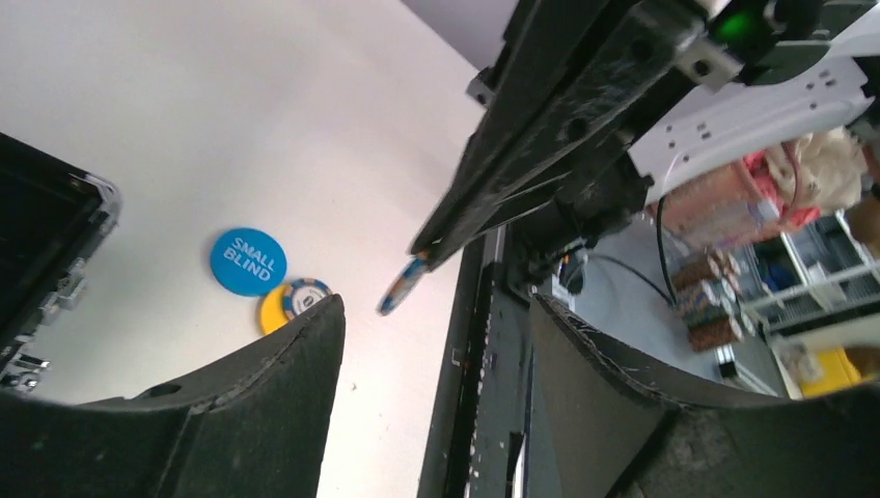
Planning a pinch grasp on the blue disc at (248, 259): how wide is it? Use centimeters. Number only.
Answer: 4.8
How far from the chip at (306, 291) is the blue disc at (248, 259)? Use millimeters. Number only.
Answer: 44
